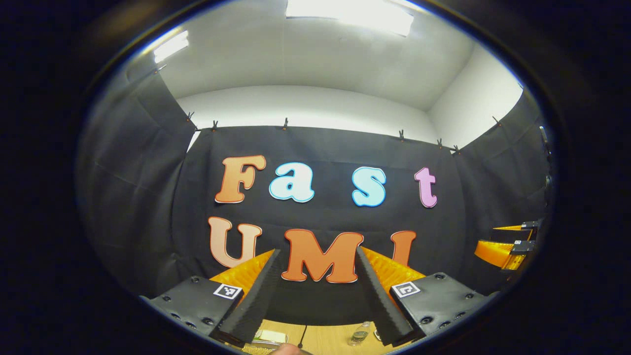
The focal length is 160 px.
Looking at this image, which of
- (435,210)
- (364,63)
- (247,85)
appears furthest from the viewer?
(247,85)

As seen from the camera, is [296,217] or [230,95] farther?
[230,95]

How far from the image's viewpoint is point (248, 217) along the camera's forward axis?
25.78 inches

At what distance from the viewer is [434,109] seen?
1.480m

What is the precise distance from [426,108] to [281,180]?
225.5 centimetres

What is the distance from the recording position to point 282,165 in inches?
29.23

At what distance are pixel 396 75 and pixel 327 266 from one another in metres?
2.113

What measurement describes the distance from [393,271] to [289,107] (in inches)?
70.51

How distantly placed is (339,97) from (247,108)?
109.8 cm

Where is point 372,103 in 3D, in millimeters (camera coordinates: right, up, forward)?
(716, 1086, 1665)

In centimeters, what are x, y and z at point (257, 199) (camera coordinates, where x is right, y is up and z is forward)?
(-26.6, -10.5, 68.3)

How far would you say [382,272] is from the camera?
9.7 centimetres

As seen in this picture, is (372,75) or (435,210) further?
(372,75)

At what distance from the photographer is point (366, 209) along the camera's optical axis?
0.598 meters

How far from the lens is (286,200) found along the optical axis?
2.213 ft

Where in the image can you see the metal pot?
[254,349]

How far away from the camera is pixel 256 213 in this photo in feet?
2.163

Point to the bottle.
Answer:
(361, 334)

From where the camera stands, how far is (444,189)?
0.540 m
